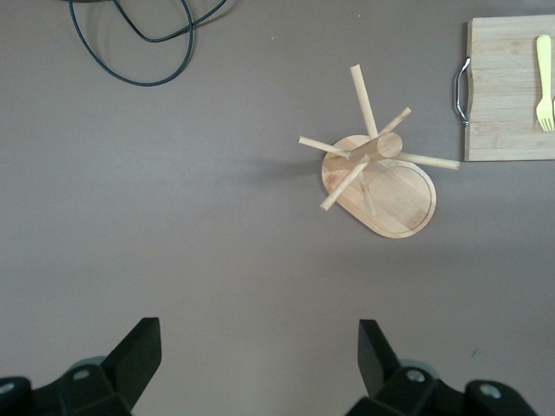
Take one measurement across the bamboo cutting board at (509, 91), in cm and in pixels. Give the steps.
True size: about 23.6 cm
Edges: (509, 17), (509, 159)
Apparent size = 159 - 17 = 142 px
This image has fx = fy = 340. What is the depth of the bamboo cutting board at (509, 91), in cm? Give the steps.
Distance = focal length * true size / apparent size = 340 * 23.6 / 142 = 56.5 cm
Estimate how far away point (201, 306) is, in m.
0.635
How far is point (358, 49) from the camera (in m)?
0.587
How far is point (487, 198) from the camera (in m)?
0.600
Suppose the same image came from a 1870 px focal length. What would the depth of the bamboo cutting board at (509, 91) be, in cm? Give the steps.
Distance = focal length * true size / apparent size = 1870 * 23.6 / 142 = 310.8 cm
